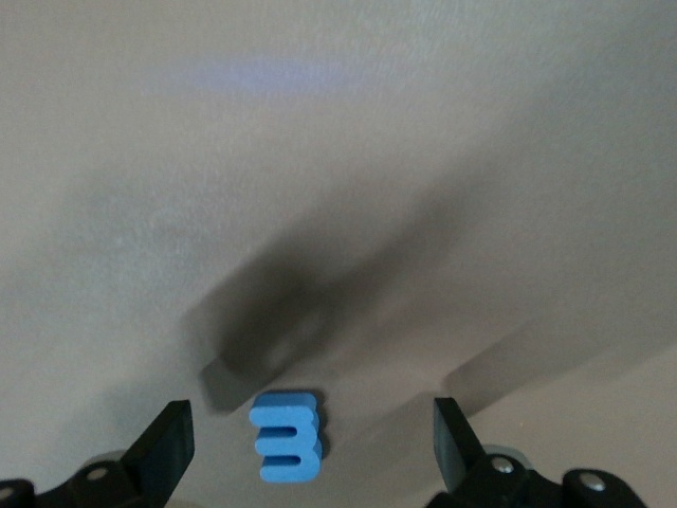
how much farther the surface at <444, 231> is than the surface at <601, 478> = 4 cm
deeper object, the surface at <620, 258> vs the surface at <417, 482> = The surface at <417, 482>
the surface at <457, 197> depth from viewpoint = 13 cm
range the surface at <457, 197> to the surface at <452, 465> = 8 cm
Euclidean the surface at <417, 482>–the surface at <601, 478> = 9 cm
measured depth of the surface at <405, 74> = 12 cm
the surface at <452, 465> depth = 12 cm
